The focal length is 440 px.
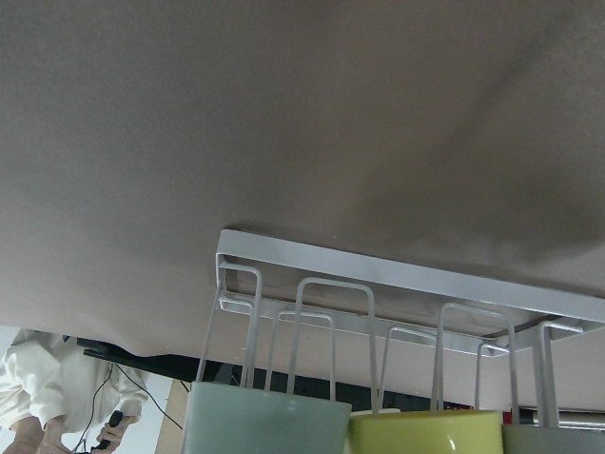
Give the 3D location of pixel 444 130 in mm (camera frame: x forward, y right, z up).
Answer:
(146, 47, 32)

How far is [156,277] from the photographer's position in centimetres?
34.8

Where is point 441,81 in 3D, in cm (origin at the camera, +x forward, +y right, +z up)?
(12.7, 4.0, 4.2)

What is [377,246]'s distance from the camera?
23.6cm

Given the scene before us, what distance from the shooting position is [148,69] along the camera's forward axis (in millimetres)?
140

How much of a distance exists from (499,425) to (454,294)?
6.9 centimetres

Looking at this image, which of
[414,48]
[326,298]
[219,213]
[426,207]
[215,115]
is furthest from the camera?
[326,298]

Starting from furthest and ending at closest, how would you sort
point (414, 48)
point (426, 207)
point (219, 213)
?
1. point (219, 213)
2. point (426, 207)
3. point (414, 48)

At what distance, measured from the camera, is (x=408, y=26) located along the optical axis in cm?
11.3

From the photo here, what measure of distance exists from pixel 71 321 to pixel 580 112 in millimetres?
629

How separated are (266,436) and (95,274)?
0.815 ft

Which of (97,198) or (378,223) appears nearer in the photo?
(378,223)

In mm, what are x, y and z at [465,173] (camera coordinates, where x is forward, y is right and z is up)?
(166, 61, 20)

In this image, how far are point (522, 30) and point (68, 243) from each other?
0.30 meters

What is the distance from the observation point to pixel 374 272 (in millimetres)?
243

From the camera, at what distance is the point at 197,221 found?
0.24 metres

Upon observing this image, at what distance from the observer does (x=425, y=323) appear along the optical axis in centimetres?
35.2

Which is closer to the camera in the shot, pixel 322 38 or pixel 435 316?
pixel 322 38

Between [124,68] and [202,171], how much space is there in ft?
0.19

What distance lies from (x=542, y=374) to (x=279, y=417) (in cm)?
18.9

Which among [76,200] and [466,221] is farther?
[76,200]

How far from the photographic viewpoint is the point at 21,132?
18.5 cm

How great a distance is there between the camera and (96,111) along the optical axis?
164mm
